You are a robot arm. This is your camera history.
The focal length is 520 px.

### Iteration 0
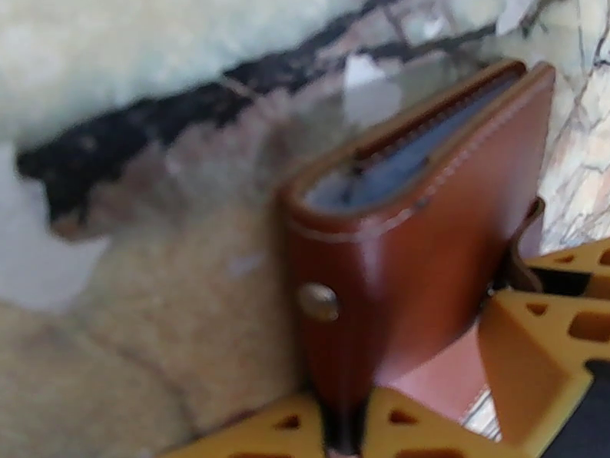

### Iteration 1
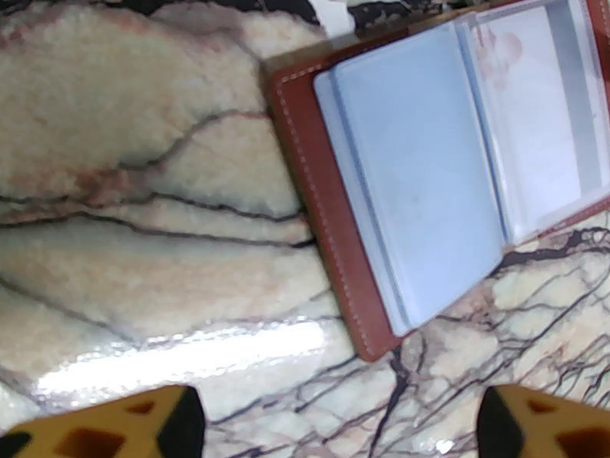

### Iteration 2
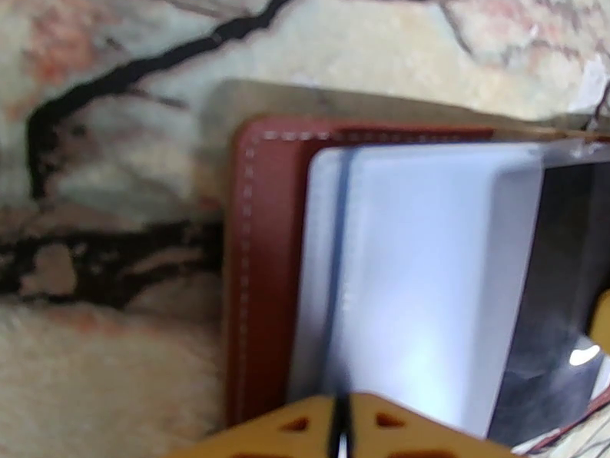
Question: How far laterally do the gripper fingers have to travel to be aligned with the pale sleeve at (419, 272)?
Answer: right 0.8 in

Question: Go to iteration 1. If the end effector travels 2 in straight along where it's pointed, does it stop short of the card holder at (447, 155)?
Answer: yes

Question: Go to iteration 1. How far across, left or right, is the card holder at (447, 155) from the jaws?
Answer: right 1.8 in

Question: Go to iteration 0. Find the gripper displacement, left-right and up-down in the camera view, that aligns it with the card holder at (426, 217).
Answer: right 0.7 in; up 1.7 in

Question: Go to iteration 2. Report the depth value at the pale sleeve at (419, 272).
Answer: approximately 3.7 in

